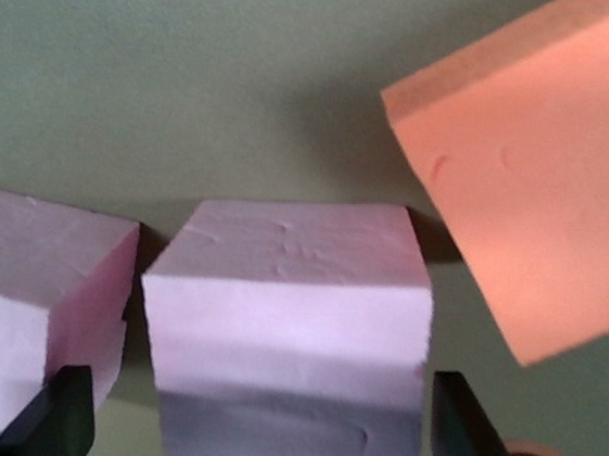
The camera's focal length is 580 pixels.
In top-left-origin pixel coordinates, is the y of the orange block near x=581, y=148 minus the y of the pink block near x=289, y=309 positive or negative? Answer in JSON.
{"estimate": "negative"}
From the wrist camera's view, which side of the orange block near x=581, y=148 faces toward the gripper: left or right? Answer in JSON.
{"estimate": "left"}
If this picture were rotated 90 degrees counterclockwise, which of the orange block near x=581, y=148 or the pink block near x=289, y=309 would be further left? Answer in JSON.
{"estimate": "the orange block"}
Going left to right through the image, is the orange block near x=581, y=148 the first of the orange block near x=581, y=148 and the pink block near x=289, y=309 you would count? Answer in JSON.
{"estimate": "no"}
